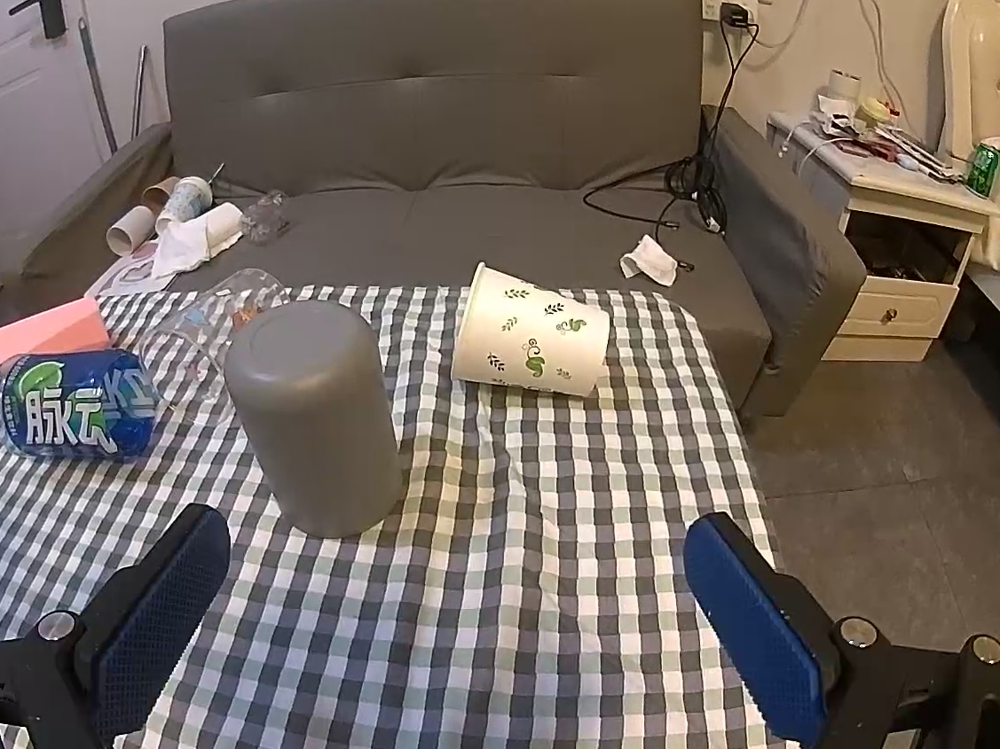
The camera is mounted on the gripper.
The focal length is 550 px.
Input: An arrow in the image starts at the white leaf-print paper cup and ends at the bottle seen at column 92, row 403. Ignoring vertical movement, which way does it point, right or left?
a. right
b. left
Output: b. left
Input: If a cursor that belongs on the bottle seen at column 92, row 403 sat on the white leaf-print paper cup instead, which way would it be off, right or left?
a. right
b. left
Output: a. right
